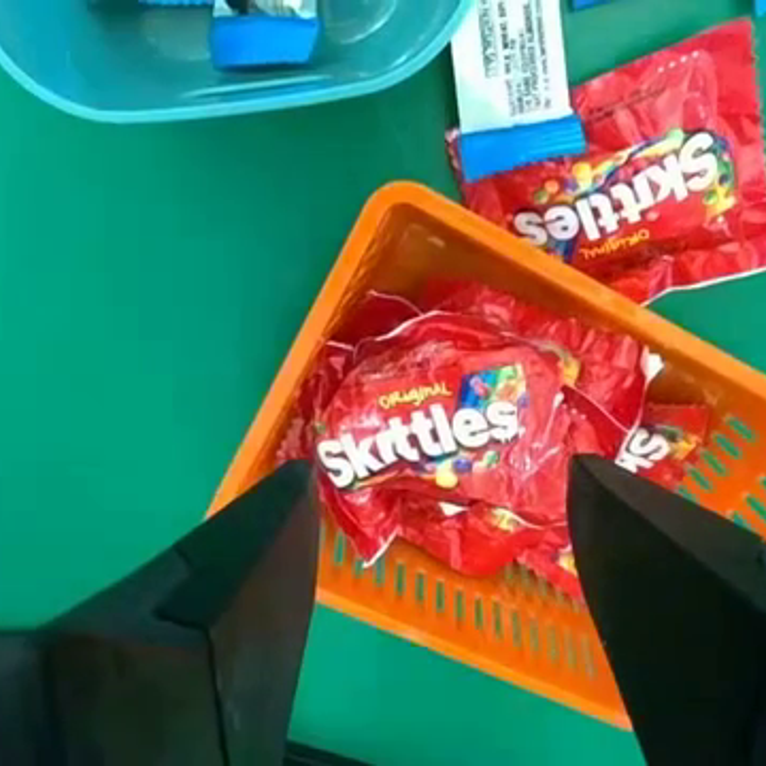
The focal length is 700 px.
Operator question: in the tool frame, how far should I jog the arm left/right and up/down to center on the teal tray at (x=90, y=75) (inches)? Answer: 3.0 in to the left; 2.6 in up.
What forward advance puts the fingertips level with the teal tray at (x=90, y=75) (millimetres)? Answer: 76 mm.
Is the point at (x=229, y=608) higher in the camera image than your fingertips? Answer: No.
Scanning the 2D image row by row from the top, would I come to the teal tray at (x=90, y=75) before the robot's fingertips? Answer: Yes.
